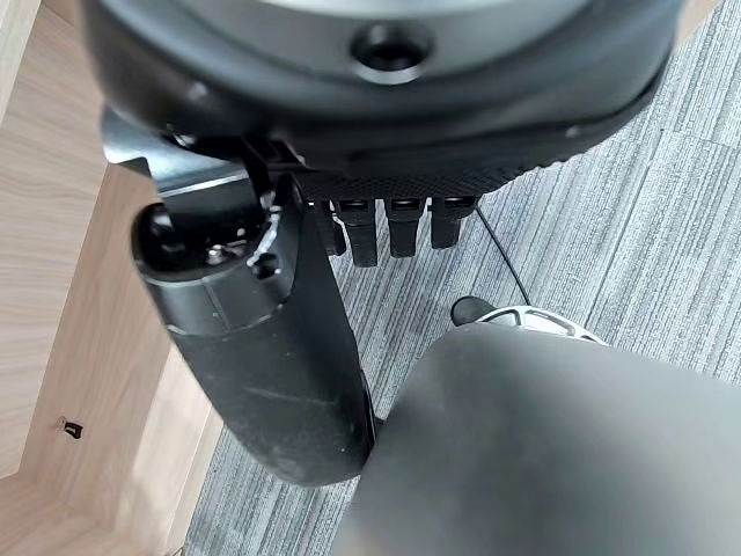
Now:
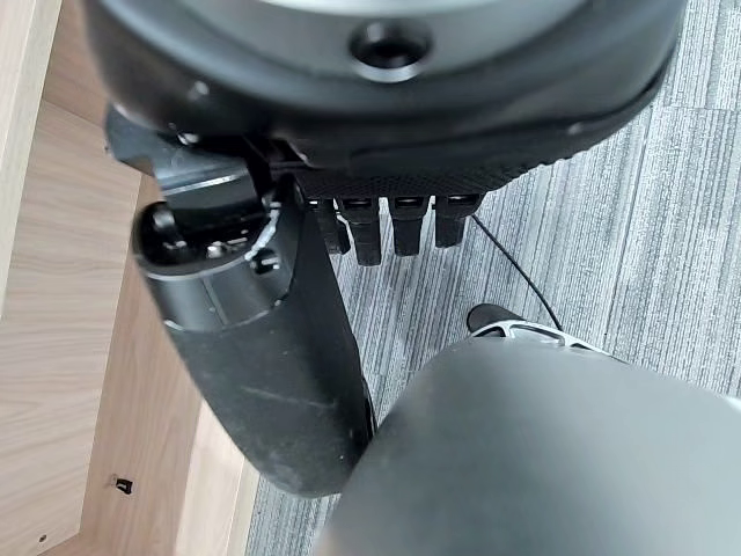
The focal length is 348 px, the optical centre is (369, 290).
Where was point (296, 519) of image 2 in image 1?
[253, 481]
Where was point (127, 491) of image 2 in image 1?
[76, 436]
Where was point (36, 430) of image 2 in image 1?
out of view
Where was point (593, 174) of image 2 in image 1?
[596, 186]
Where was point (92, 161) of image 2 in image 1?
[75, 75]
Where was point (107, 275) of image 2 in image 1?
[77, 204]
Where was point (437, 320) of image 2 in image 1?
[422, 305]
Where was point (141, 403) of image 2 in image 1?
[101, 348]
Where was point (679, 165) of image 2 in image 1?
[676, 191]
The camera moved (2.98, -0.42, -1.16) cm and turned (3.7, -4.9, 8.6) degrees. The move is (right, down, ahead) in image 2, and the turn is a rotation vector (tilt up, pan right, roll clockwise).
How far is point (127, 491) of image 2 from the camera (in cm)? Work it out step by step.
In image 1: (76, 436)
Lens distortion: small
With the camera's turn undone = (76, 436) rotated by (-3.7, 4.9, -8.6) degrees = (140, 492)
Disparity in x = 140 − 127 = 13 px
Pixels from centre = 140 − 369 = -229 px
Depth = (focal length × move right − pixels from centre × move ahead) ÷ disparity = (348 × 2.98 − (-229) × (-1.16)) ÷ 13 = (1037.04 − 265.64) ÷ 13 = 771.4 ÷ 13 = 59.3 cm
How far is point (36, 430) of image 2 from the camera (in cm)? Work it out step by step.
In image 1: out of view, so can't triangulate
Estimated depth ≈ 51.7 cm
